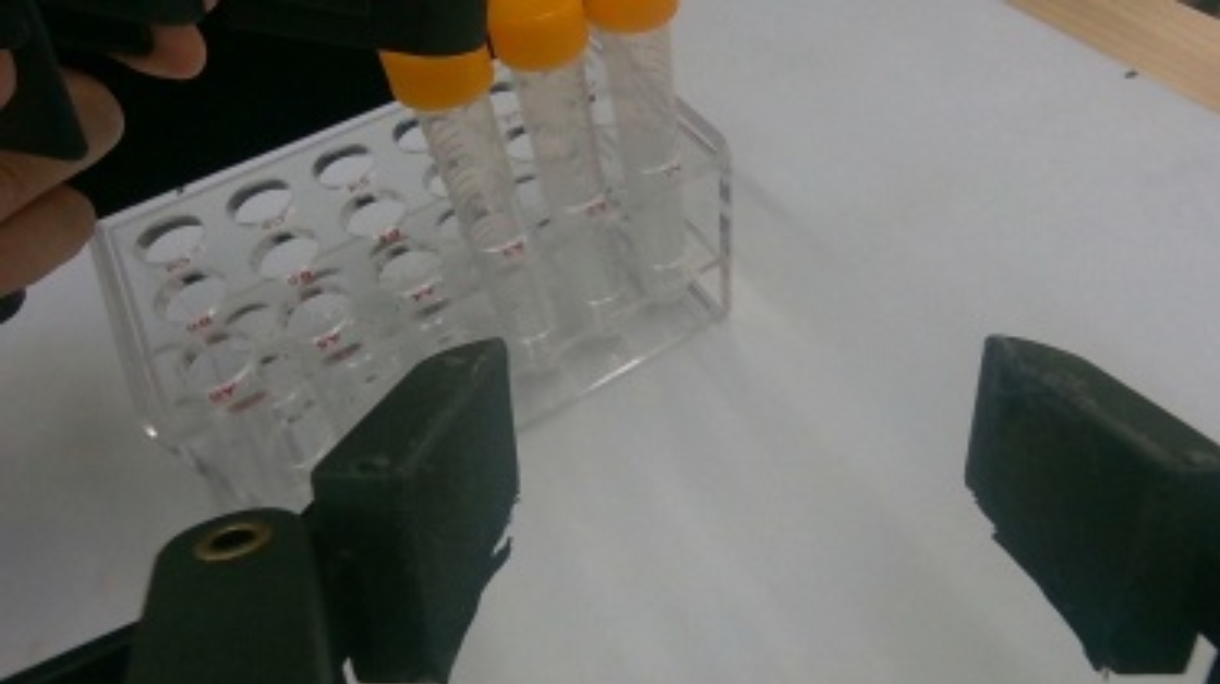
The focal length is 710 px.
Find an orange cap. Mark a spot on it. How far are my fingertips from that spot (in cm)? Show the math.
Where the fingertips would meet: at (749, 434), depth: about 11.2 cm
Orange cap: at (436, 83), depth: about 13.9 cm
Ahead = object depth - fingertip depth = 13.9 - 11.2 = 2.7 cm
Right of the fingertips: about -5.9 cm
Down from the fingertips: about -6.7 cm
Straight-line distance = sqrt(ahead^2 + right^2 + down^2) = sqrt(2.7^2 + (-5.9)^2 + (-6.7)^2) = 9.3 cm
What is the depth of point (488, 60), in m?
0.144
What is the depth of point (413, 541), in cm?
7.0
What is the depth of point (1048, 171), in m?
0.282
